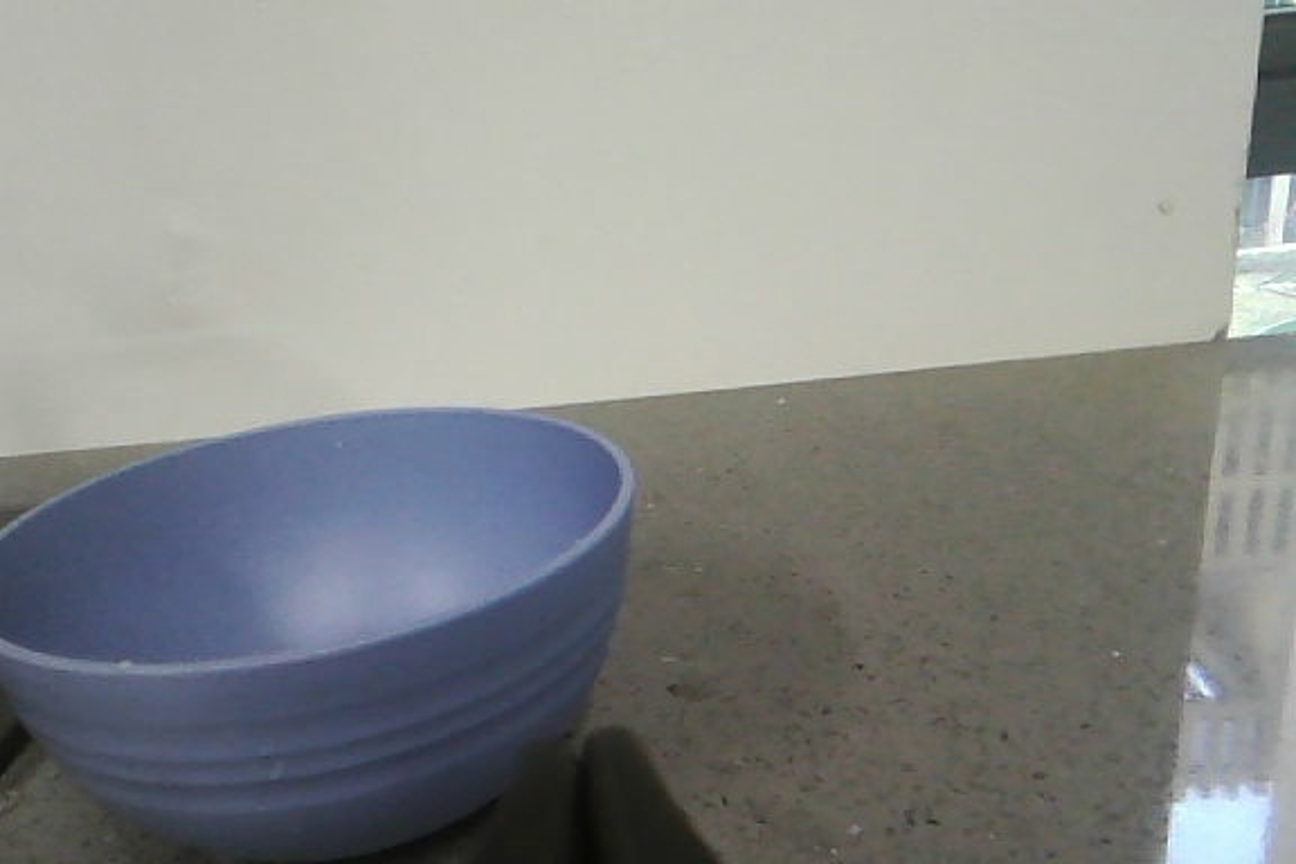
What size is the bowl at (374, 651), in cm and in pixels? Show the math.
Physical span ≈ 12.0 cm
Edges: (8, 695), (622, 586)
Span in the image = sqrt((622 - 8)^2 + (695 - 586)^2) = 624 px
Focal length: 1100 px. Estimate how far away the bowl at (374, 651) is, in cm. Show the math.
Depth = focal length * physical span / span in the image = 1100 * 12.0 / 624 = 21.2 cm
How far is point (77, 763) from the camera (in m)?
0.21
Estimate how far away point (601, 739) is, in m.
0.11
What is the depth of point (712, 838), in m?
0.24
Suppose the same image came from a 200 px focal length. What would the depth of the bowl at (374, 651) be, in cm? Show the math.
Depth = focal length * physical span / span in the image = 200 * 12.0 / 624 = 3.8 cm
